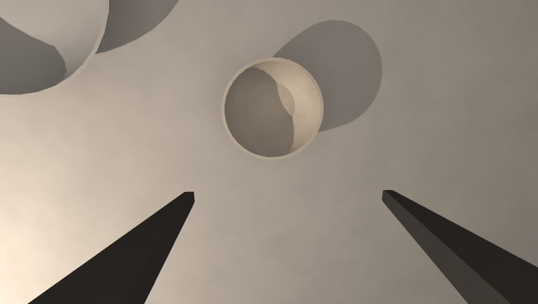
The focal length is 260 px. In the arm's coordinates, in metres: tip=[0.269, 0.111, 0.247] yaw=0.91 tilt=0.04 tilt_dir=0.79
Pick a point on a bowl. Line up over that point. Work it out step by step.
Bowl: pixel (272, 108)
Where the gripper would land: (268, 120)
Offset right in the image: about 0.004 m
Offset up in the image: about 0.013 m
Image right, in the arm's axes = (cos(yaw), sin(yaw)) = (cos(0.91), sin(0.91)) = (0.614, 0.790)
Image up, in the arm's axes = (-sin(yaw), cos(yaw)) = (-0.790, 0.614)
Move = offset right * image right + offset up * image up = 0.004 * (0.614, 0.790) + 0.013 * (-0.790, 0.614) = (-0.008, 0.011) m
Target = tip + move = (0.269, 0.111) + (-0.008, 0.011) = (0.261, 0.122) m
Length of the move = sqrt((-0.008)^2 + 0.011^2) = 0.014 m
Lined up before moving (within 0.02 m)? 0.014 < 0.02, so yes
